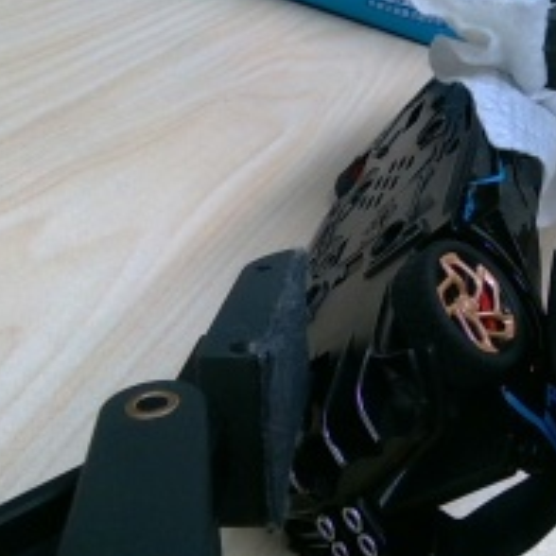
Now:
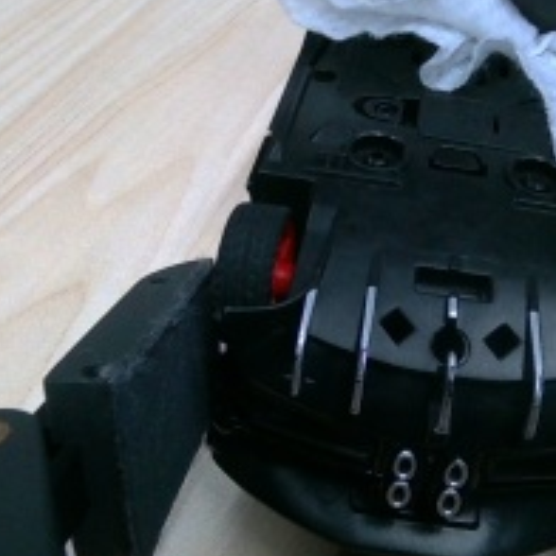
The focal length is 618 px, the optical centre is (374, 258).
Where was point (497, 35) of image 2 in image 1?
moved
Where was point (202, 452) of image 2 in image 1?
hidden
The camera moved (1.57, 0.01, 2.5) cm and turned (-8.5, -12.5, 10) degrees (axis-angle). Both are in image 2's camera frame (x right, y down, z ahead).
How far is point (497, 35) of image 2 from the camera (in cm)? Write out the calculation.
Match in image 1: it moved, so can't triangulate
Estimated depth ≈ 10.6 cm
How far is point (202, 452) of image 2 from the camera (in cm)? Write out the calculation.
Match in image 1: hidden, so can't triangulate
Estimated depth ≈ 11.0 cm
